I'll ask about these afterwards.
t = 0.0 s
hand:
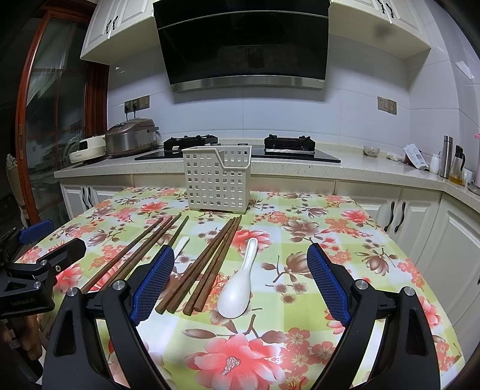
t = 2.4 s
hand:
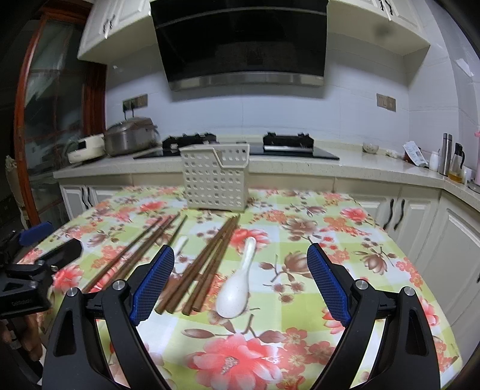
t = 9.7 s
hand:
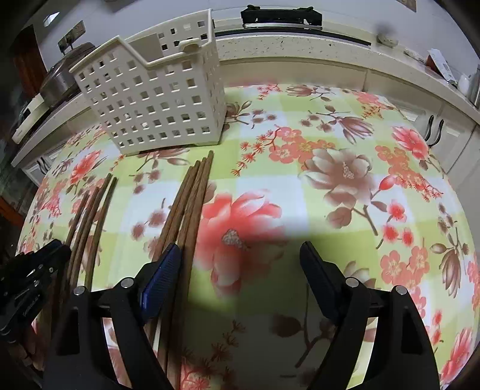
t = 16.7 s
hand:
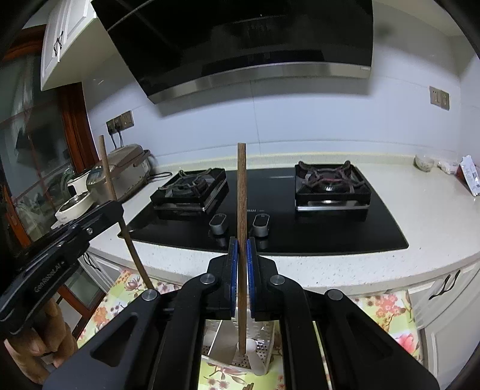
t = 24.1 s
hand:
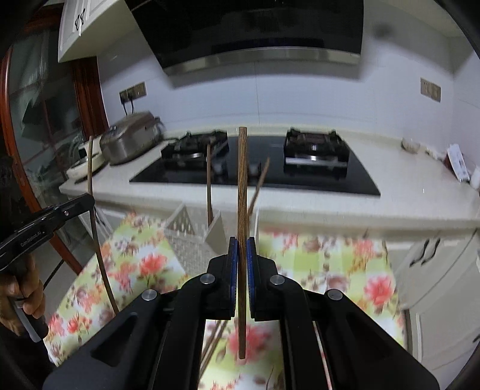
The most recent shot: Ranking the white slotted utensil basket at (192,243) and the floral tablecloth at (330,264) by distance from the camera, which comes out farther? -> the floral tablecloth
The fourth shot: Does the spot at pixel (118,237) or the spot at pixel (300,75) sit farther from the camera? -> the spot at pixel (300,75)
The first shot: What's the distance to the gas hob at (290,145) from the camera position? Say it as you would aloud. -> twenty-eight inches
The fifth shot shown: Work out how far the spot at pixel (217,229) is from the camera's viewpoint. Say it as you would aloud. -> thirteen inches
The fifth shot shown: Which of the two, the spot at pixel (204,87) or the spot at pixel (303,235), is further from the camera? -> the spot at pixel (204,87)
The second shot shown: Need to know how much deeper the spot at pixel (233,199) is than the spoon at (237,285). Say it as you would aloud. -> eight inches
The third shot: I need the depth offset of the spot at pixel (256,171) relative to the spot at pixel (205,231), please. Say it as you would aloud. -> one inch
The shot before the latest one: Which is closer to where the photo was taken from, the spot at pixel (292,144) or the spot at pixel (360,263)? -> the spot at pixel (360,263)
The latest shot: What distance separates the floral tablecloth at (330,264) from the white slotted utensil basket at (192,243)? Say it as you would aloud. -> twelve inches
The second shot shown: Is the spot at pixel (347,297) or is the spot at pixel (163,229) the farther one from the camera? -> the spot at pixel (163,229)
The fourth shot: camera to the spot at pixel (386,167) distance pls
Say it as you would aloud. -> twenty-four inches
